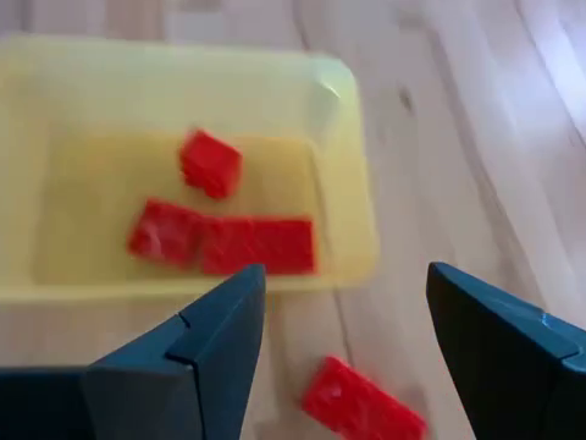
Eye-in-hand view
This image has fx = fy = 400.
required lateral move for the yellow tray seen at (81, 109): left
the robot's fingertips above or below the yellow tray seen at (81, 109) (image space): below
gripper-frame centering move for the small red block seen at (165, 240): left: 94 millimeters / down: 31 millimeters
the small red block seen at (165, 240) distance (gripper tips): 142 millimeters
